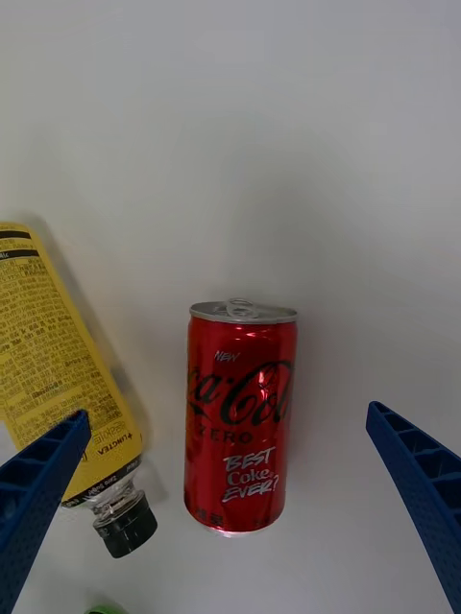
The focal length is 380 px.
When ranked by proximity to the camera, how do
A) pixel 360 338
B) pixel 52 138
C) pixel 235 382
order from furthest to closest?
pixel 52 138 → pixel 360 338 → pixel 235 382

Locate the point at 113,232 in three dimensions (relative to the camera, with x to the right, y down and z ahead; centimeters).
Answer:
(-7.4, -4.8, 24.0)

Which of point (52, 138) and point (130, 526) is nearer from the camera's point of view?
point (130, 526)

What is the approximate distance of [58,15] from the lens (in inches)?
9.37

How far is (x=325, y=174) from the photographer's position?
0.186 m

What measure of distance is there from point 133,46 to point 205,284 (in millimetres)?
147

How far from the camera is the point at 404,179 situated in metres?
0.173

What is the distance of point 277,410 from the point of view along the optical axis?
166 millimetres

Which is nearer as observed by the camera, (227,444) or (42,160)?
(227,444)

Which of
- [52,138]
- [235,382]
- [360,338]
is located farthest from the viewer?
[52,138]

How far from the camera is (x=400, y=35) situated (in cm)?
16.7

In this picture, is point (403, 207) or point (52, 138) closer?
point (403, 207)

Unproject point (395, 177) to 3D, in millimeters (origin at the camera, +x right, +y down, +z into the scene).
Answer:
(77, -61, 174)

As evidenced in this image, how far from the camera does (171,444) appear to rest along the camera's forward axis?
0.792 ft

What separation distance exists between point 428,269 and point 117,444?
0.183 m

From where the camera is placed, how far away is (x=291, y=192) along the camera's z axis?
19.3cm

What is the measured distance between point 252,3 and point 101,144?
116 mm

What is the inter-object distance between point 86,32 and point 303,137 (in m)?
0.157

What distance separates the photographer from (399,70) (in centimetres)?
16.9

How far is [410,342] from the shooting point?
0.589 ft

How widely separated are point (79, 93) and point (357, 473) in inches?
11.05

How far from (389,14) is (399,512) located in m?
0.238

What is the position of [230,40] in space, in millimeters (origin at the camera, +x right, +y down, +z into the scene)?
(1, -141, 197)
